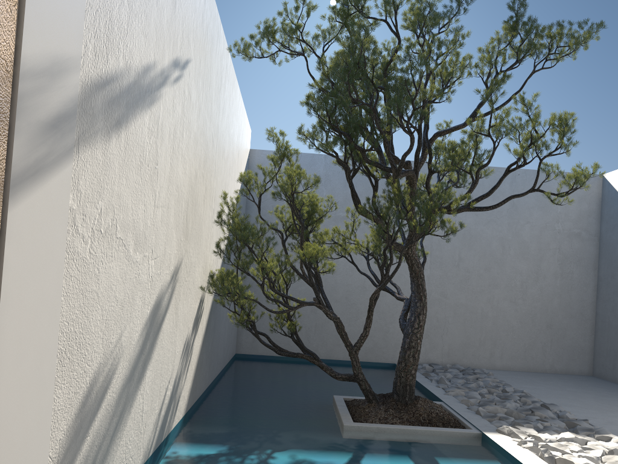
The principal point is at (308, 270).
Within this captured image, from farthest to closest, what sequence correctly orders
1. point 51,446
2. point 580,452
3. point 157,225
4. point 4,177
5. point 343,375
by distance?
point 343,375
point 580,452
point 157,225
point 51,446
point 4,177

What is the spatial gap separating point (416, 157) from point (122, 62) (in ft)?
7.38

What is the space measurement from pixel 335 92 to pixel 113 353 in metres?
2.12

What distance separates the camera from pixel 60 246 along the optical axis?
63.1 inches

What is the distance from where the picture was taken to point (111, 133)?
198cm

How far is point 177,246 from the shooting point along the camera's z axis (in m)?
3.20

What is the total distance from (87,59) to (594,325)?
736 centimetres

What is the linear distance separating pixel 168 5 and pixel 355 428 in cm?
292

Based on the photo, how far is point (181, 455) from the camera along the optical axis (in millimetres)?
3063

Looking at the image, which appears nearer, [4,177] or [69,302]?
[4,177]

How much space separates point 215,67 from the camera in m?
4.08

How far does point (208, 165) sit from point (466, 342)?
463 cm

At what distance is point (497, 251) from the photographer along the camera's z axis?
286 inches

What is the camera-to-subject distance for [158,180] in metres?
2.67

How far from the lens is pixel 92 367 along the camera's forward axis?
1.93m

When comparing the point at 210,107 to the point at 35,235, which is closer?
the point at 35,235

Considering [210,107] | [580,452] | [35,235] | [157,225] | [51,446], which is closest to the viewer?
[35,235]

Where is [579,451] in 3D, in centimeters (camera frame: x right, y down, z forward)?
(174, 116, 343)

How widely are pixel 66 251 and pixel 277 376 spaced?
4.39 meters

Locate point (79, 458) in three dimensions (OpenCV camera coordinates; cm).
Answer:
(-81, 66, 188)

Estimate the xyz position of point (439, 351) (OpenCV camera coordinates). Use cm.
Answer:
(176, 109, 721)

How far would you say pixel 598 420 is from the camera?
451cm

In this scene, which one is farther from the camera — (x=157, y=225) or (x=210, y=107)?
(x=210, y=107)
